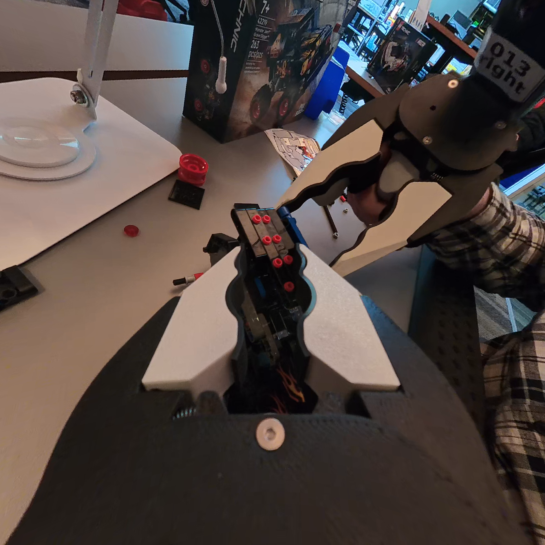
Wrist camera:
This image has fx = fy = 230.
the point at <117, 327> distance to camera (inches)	6.5
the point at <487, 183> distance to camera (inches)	5.8
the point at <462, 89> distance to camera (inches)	6.0
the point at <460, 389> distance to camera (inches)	9.6
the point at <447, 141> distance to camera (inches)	5.9
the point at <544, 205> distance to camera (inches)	138.6
